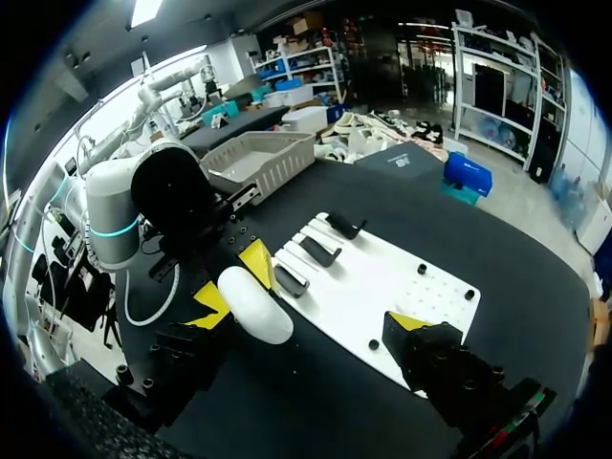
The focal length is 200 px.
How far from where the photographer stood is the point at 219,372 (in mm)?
214

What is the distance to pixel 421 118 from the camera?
8.426 ft

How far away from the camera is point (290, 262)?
0.304m

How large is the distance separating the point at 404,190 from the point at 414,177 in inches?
12.14

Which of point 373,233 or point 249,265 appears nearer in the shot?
point 249,265

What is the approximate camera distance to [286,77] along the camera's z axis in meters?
3.150

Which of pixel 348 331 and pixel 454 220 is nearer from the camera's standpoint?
pixel 348 331

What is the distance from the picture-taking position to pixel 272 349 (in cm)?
22.9

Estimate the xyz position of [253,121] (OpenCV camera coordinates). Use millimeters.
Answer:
(-387, -813, 1176)

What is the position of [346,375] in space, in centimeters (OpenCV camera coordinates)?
(4.1, 15.4, 19.0)

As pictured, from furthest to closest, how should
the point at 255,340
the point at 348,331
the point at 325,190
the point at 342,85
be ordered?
the point at 342,85 → the point at 325,190 → the point at 255,340 → the point at 348,331

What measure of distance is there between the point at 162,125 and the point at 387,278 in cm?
369.9

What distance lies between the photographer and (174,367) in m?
0.048

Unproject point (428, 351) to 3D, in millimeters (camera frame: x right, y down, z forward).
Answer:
(48, 45, 62)

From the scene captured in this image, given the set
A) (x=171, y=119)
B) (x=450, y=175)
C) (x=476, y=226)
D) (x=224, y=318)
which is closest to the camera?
(x=224, y=318)

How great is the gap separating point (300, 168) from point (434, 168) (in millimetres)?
513

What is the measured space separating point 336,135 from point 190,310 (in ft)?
3.821

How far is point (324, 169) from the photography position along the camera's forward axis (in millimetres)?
481

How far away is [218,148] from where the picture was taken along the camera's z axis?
598 millimetres

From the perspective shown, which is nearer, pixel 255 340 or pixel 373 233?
pixel 255 340

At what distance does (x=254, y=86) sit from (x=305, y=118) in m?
2.657

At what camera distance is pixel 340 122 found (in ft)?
3.253

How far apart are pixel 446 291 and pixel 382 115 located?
1246 mm
